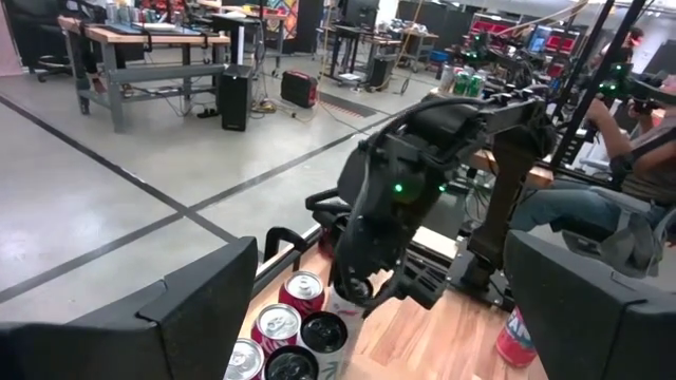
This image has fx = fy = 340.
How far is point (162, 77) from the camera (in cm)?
325.3
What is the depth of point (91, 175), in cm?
244.8
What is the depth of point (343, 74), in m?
5.739
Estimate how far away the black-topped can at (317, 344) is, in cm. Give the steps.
True size: about 5.1 cm
Endpoints: (296, 341), (343, 348)
Apparent size = sqrt((343 - 296)^2 + (348 - 341)^2) = 48 px
Depth = focal length * true size / apparent size = 340 * 5.1 / 48 = 36.1 cm
